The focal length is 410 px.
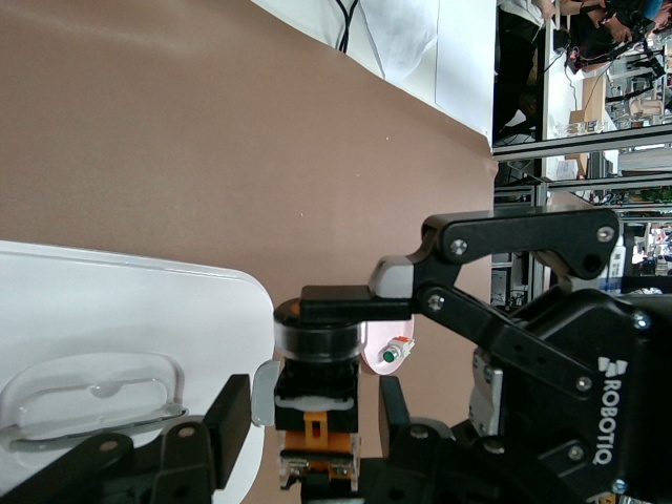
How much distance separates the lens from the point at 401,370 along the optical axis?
88.9cm

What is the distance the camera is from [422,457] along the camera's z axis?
10.4 centimetres

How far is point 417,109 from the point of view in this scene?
90.1 centimetres

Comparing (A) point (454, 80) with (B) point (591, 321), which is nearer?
(B) point (591, 321)

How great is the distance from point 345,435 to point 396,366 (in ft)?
2.451

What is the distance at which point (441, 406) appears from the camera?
1046 mm

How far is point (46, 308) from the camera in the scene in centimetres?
26.5

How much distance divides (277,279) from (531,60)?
200.7 cm

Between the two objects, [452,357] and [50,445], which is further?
[452,357]

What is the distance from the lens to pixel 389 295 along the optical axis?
0.471ft

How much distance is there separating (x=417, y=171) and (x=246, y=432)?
2.693ft

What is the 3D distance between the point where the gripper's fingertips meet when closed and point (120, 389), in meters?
0.209

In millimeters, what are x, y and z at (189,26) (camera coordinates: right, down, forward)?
(-182, -279, 490)

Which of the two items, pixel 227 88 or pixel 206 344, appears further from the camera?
pixel 227 88

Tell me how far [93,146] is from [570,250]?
44.7cm

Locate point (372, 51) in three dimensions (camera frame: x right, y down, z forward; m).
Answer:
(0.062, -0.388, 0.767)

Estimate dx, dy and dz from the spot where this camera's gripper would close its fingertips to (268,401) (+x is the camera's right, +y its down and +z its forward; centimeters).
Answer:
(-6.0, 8.1, 23.6)

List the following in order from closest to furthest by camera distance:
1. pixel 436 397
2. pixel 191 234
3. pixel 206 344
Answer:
pixel 206 344 → pixel 191 234 → pixel 436 397

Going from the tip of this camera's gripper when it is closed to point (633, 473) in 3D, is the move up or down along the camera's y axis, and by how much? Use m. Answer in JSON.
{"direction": "down", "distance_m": 0.018}

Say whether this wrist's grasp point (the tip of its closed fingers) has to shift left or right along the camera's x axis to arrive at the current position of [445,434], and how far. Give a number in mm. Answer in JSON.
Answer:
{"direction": "right", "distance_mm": 42}

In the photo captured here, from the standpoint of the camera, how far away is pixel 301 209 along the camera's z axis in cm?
64.5

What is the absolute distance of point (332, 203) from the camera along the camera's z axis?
699 mm

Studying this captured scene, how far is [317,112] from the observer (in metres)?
0.664

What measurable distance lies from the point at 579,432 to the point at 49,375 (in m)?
0.304

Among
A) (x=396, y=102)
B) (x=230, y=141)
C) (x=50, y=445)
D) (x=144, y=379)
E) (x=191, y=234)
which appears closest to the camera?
(x=50, y=445)

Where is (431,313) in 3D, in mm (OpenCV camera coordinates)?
(32, 20, 143)
